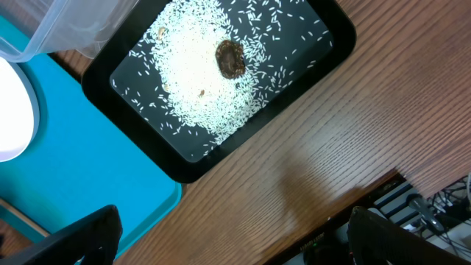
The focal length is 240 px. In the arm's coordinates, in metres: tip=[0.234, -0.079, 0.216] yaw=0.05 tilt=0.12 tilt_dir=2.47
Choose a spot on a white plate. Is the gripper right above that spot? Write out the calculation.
White plate: at (18, 101)
Going straight down, the gripper lands at: (249, 98)
Error right in the image ~ -0.326 m
Error up in the image ~ -0.013 m
Image right, in the arm's axes = (cos(yaw), sin(yaw)) = (cos(0.05), sin(0.05)) = (0.999, 0.050)
Image up, in the arm's axes = (-sin(yaw), cos(yaw)) = (-0.050, 0.999)
Move = error right * image right + error up * image up = -0.326 * (0.999, 0.050) + (-0.013) * (-0.050, 0.999) = (-0.325, -0.029) m
New position = tip + move = (0.234, -0.079) + (-0.325, -0.029) = (-0.091, -0.108) m
Length of the move = sqrt((-0.325)**2 + (-0.029)**2) = 0.326 m
Lined up (within 0.02 m)? 0.326 >= 0.02, so no
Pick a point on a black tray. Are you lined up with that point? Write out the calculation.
Black tray: at (169, 149)
Going straight down, the gripper lands at: (249, 98)
Error right in the image ~ -0.112 m
Error up in the image ~ -0.076 m
Image right, in the arm's axes = (cos(yaw), sin(yaw)) = (cos(0.05), sin(0.05)) = (0.999, 0.050)
Image up, in the arm's axes = (-sin(yaw), cos(yaw)) = (-0.050, 0.999)
Move = error right * image right + error up * image up = -0.112 * (0.999, 0.050) + (-0.076) * (-0.050, 0.999) = (-0.108, -0.082) m
New position = tip + move = (0.234, -0.079) + (-0.108, -0.082) = (0.126, -0.161) m
Length of the move = sqrt((-0.108)**2 + (-0.082)**2) = 0.136 m
Lined up (within 0.02 m)? 0.136 >= 0.02, so no
